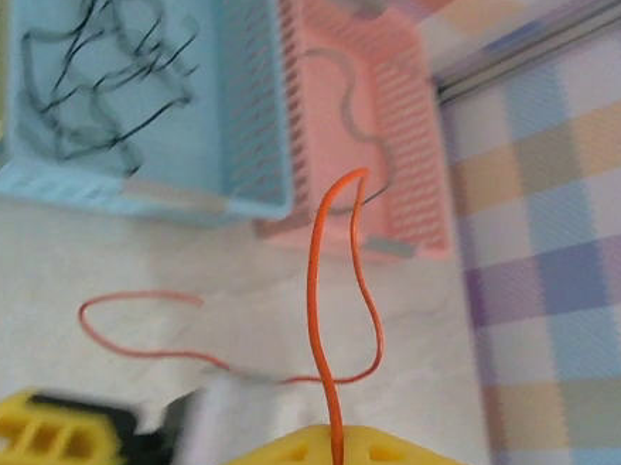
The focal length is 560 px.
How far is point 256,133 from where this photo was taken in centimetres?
48.3

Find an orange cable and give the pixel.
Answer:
(321,273)

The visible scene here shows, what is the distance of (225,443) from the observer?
5.70 inches

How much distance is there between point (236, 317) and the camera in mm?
483

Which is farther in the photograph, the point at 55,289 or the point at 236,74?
the point at 236,74

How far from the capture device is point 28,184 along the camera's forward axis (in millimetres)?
353

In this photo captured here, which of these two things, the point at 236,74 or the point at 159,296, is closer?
the point at 159,296

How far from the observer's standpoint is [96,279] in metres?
0.41

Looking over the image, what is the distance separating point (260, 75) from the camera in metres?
0.49

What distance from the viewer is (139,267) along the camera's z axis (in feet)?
1.42

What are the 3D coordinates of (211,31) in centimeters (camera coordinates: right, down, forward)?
(-9.4, -19.2, 54.1)

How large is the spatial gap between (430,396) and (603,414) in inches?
9.20

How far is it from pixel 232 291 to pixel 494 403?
0.49 metres

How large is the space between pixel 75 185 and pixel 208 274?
0.486 feet

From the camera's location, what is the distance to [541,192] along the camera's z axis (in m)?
0.78

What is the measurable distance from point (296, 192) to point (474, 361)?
1.322 ft

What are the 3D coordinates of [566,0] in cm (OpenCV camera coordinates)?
(33.9, -30.6, 72.2)

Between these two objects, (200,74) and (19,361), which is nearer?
(19,361)
